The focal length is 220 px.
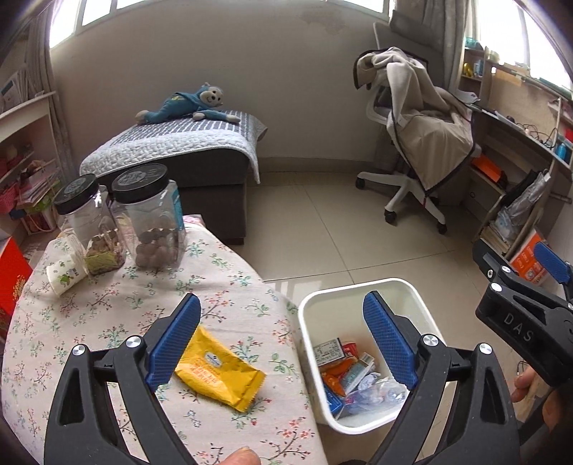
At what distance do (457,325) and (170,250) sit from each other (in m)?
0.889

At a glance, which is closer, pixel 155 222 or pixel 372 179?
pixel 155 222

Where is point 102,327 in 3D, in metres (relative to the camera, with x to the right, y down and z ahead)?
(-0.280, 0.141, 0.238)

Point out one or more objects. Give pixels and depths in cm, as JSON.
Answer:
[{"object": "packet", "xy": [219, 372], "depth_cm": 22.2}, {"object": "chair", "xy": [405, 186], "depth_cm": 99.6}, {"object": "tabletop", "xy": [107, 304], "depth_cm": 27.0}, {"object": "bin", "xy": [358, 286], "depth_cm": 34.7}]

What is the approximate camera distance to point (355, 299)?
36.4 centimetres

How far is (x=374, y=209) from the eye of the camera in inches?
40.69

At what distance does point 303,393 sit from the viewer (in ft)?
0.722

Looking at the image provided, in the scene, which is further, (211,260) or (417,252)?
(417,252)

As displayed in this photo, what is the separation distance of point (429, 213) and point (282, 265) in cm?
94.3

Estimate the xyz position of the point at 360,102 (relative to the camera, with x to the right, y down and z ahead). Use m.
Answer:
(0.455, -0.782, 1.047)

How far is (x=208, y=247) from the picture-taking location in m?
0.394

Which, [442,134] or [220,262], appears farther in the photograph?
[442,134]

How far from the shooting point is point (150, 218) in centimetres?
27.7

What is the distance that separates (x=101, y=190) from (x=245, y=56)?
95.8cm

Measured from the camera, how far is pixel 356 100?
1037 mm

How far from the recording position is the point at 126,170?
1.575ft

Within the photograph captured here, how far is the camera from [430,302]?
2.074ft

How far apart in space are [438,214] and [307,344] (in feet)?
3.403
